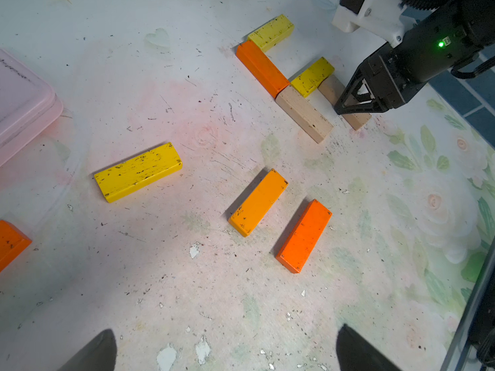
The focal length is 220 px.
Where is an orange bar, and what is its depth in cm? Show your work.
Position in the image: (261, 67)
Edges: (241, 44), (281, 90)
Size in the image = sqrt((281 - 241)^2 + (90 - 44)^2) = 61 px
Real size ≈ 8.7 cm
Depth = focal length * real size / size in the image = 220 * 8.7 / 61 = 31.4 cm
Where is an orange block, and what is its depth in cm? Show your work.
Position in the image: (301, 242)
Edges: (286, 267), (324, 206)
Size in the image = sqrt((324 - 286)^2 + (267 - 206)^2) = 72 px
Real size ≈ 8.9 cm
Depth = focal length * real size / size in the image = 220 * 8.9 / 72 = 27.2 cm
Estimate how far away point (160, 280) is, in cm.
23.2
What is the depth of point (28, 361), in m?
0.19
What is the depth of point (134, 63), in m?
0.29
